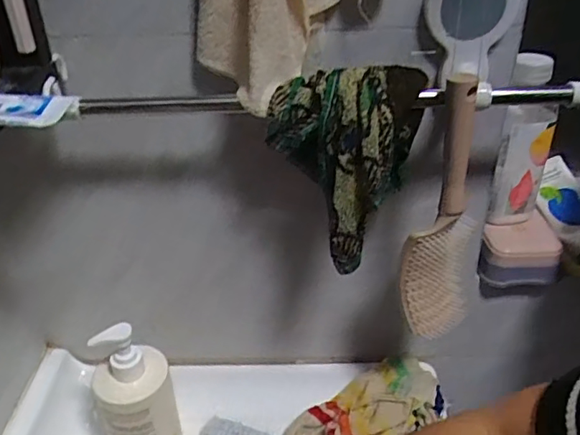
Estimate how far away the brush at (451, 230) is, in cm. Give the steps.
Edge pixels: (451, 75), (429, 338)
Actual span across the view ~ 23.3 cm
Apparent span = sqrt((451 - 429)**2 + (338 - 75)**2) = 264 px
Focal length ~ 560 px
Depth = focal length * actual span / apparent span = 560 * 23.3 / 264 = 49.4 cm
